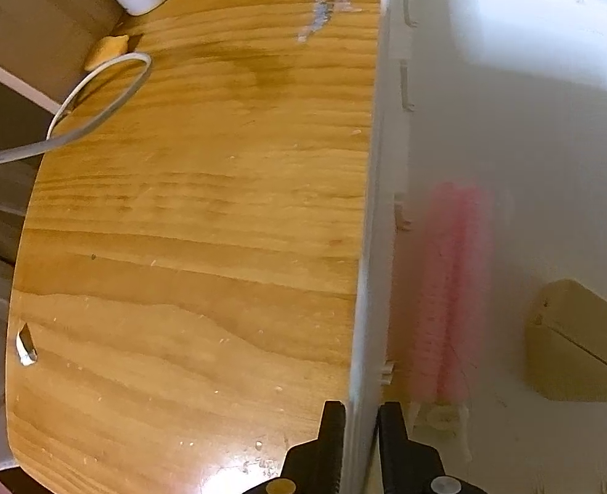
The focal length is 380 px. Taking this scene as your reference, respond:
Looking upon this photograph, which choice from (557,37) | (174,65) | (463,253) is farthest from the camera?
(174,65)

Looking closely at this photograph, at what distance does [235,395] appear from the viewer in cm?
16.2

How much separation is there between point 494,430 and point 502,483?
27mm

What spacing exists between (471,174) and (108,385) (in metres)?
0.212

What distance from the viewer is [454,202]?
149 millimetres

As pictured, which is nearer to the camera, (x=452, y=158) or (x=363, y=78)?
(x=452, y=158)

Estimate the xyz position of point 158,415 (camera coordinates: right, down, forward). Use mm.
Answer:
(-77, 81, 169)

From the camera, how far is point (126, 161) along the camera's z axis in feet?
0.666

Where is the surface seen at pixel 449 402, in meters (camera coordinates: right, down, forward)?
(0.055, 0.058, 0.126)

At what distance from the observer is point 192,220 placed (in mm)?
184

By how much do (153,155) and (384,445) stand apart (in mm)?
187

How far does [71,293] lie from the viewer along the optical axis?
195 millimetres

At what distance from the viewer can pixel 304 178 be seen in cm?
17.5

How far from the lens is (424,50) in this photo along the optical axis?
17.2cm

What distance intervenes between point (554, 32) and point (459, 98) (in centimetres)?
9.0

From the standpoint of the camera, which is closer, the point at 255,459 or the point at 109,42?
the point at 255,459

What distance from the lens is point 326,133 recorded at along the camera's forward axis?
178 mm
